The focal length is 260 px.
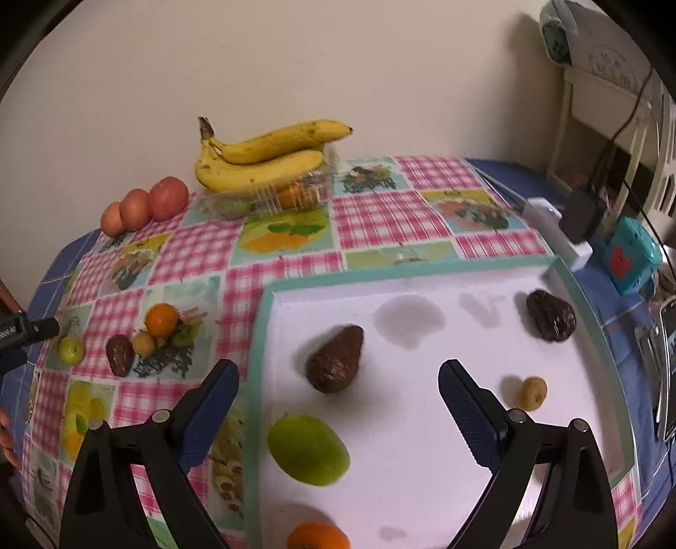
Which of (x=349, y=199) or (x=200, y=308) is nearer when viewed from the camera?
(x=200, y=308)

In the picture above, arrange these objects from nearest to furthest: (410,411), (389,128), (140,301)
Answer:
(410,411) < (140,301) < (389,128)

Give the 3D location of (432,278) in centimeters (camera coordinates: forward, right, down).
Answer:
(20.6, 8.0, -1.0)

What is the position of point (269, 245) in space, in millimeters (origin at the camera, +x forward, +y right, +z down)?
(268, -71, -47)

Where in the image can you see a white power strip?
[557,236]

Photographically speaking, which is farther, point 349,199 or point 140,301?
point 349,199

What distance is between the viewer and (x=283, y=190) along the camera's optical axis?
286 mm

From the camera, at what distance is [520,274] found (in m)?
0.204

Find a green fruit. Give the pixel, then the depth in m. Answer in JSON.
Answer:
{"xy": [308, 449], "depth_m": 0.115}

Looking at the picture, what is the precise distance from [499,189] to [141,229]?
613mm

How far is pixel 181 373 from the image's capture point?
18.6cm

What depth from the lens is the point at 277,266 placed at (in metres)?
0.245

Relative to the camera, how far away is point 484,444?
6.2 centimetres

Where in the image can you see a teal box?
(629, 255)

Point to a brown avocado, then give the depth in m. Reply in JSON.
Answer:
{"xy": [336, 359], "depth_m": 0.155}

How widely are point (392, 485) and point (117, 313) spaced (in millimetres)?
340

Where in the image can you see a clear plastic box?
[270,196]

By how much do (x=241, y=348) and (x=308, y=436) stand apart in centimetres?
10.5

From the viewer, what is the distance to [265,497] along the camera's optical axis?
122 mm

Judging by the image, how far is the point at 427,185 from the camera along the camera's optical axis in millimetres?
340

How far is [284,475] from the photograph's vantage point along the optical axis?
0.132 metres

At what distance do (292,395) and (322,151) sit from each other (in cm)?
28.5

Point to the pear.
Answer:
[71,350]
